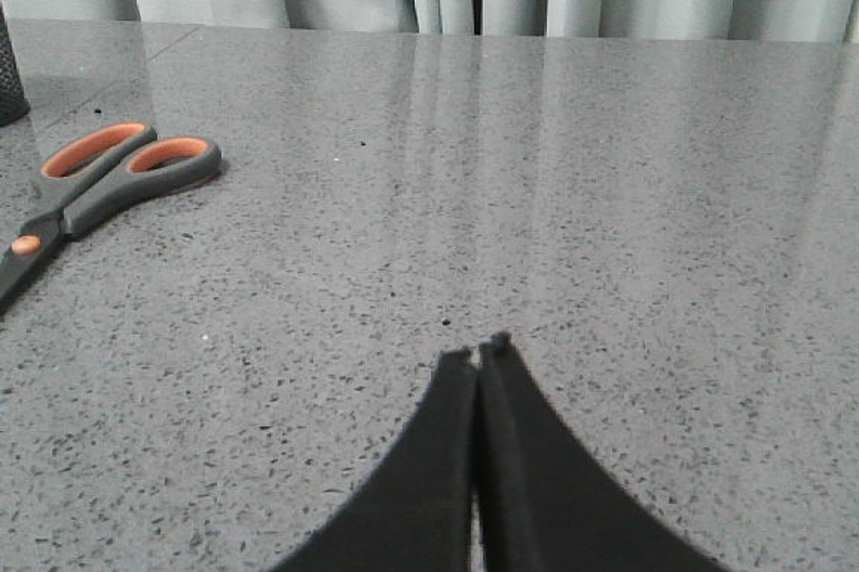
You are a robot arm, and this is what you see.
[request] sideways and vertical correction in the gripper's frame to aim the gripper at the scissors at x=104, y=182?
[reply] left 17.1cm; down 3.8cm
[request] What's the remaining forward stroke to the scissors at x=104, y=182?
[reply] roughly 22.5cm
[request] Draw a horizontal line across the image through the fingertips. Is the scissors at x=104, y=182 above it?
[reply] yes
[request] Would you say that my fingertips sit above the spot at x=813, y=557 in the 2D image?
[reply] yes
